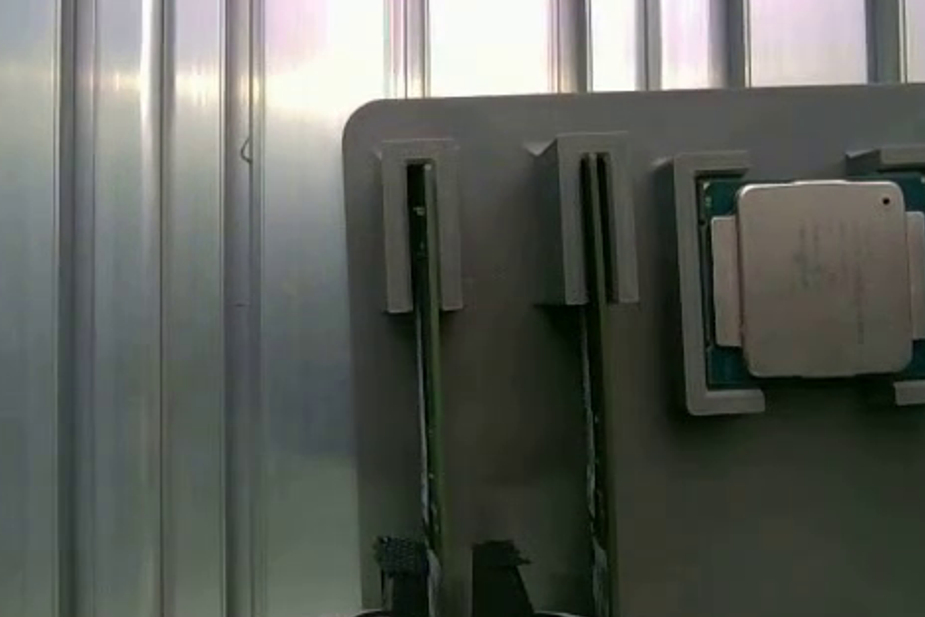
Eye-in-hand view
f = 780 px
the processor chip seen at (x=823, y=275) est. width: 3.7 centimeters.
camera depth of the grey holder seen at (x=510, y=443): 17.9 centimeters.
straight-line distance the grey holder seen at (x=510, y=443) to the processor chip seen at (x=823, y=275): 7.8 centimeters.
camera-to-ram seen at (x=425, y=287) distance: 15.9 centimeters.
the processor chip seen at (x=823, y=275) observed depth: 16.9 centimeters.
